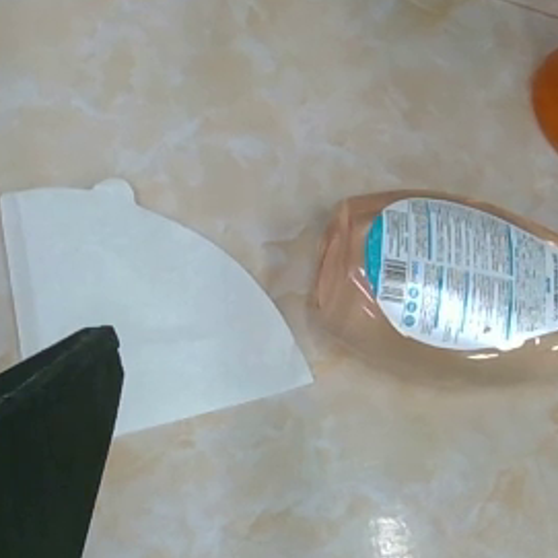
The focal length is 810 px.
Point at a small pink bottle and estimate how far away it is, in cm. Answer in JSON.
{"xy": [443, 285], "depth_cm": 34.6}
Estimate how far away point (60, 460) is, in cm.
12.1
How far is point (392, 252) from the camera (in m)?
0.343
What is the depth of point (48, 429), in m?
0.117
